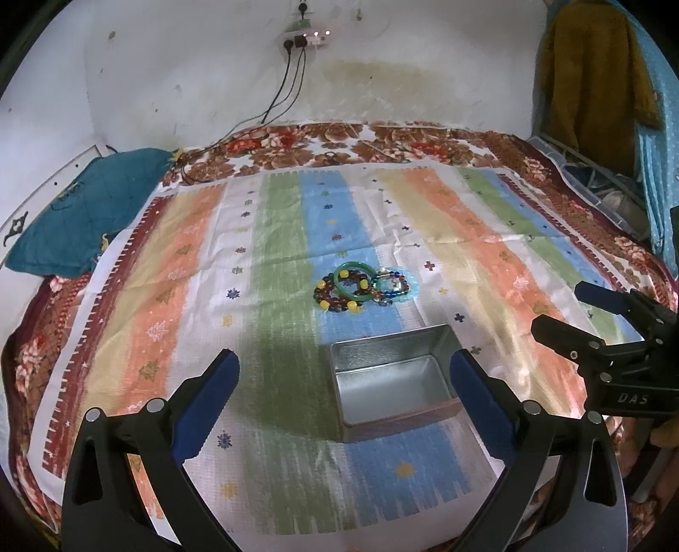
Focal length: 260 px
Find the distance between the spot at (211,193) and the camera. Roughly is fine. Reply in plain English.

I'd estimate 637 mm.

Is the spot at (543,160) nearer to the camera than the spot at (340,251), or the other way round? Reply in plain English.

Closer: the spot at (340,251)

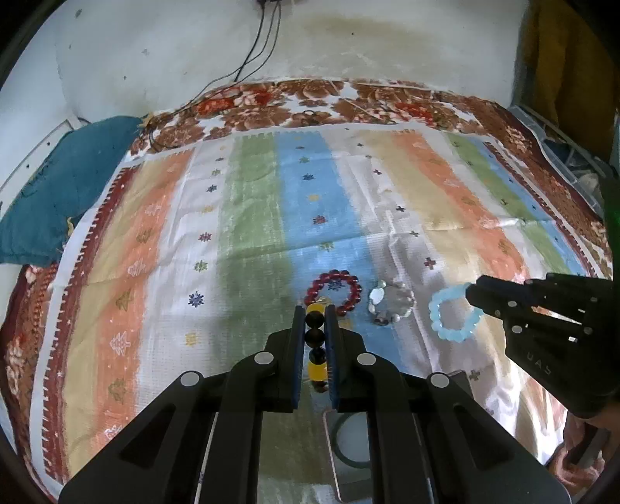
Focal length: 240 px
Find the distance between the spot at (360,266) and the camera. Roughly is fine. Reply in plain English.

I'd estimate 323 mm.

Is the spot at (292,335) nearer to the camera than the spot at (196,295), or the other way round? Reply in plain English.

Closer: the spot at (292,335)

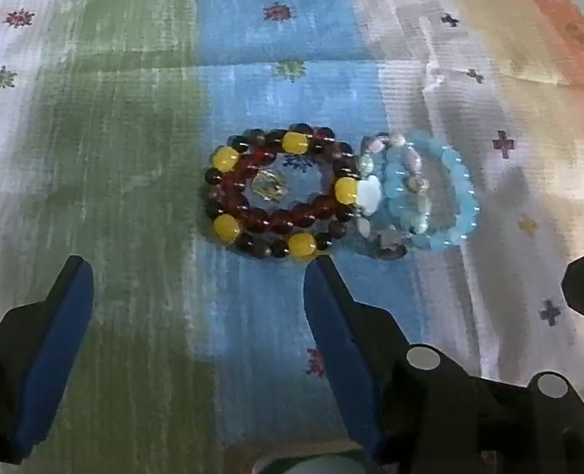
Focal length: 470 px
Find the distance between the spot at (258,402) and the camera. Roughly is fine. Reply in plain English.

I'd estimate 213 mm.

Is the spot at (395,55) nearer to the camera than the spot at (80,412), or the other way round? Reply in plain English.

Closer: the spot at (80,412)

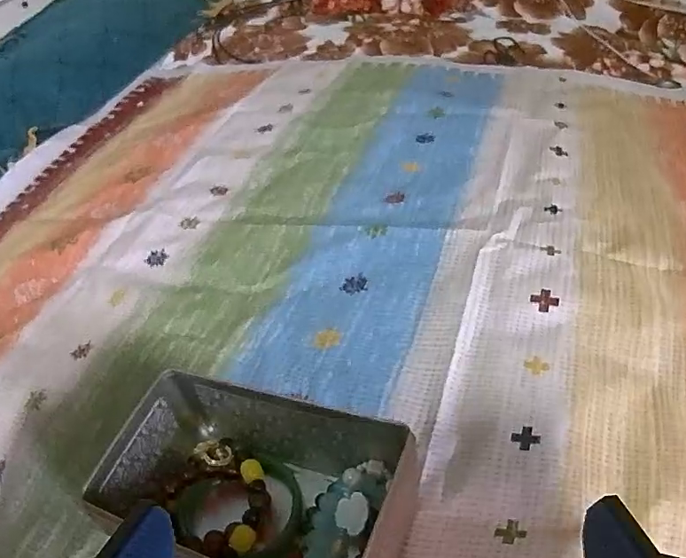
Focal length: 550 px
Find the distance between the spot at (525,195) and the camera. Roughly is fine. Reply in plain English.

I'd estimate 461 mm.

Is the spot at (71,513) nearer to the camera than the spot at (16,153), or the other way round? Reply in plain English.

Closer: the spot at (71,513)

